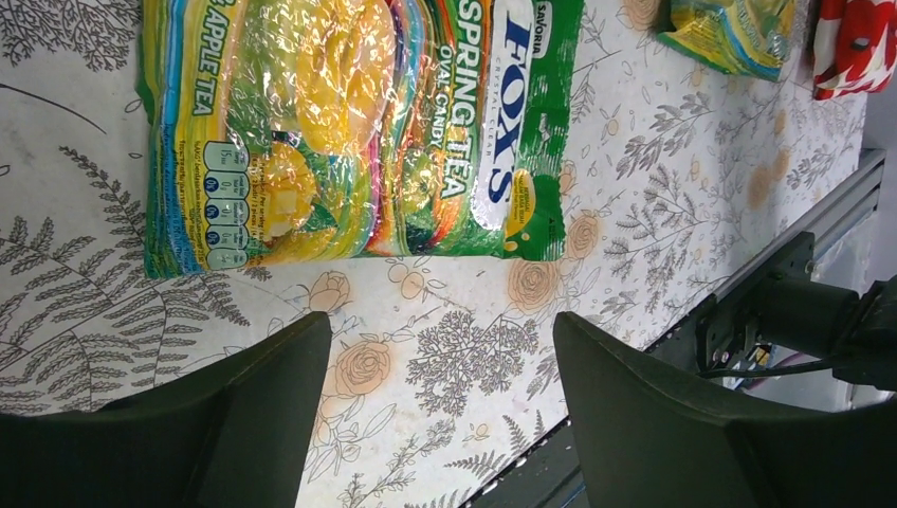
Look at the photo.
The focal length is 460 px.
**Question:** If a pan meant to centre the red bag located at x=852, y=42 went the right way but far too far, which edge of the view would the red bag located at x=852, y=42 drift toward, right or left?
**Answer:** Left

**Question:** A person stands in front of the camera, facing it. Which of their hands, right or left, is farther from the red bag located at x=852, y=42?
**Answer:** Right

